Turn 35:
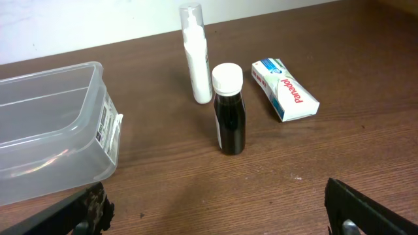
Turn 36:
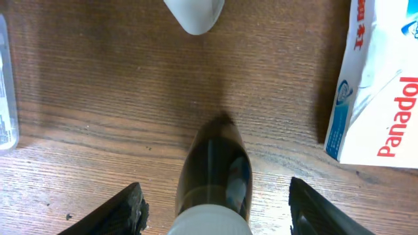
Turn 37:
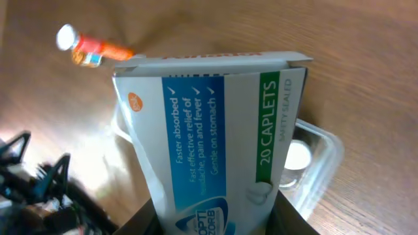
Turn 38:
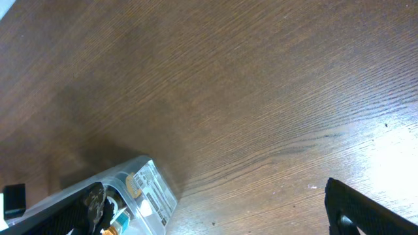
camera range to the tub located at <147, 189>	30.6cm
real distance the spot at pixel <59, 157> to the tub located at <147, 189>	22.7cm
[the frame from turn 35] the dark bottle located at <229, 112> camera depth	22.1cm
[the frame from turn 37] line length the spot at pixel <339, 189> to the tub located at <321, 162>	4.4cm
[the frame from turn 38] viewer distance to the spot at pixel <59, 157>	40.9cm
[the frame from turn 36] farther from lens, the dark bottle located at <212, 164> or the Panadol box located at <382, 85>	The Panadol box
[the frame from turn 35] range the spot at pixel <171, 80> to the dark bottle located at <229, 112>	21.4cm
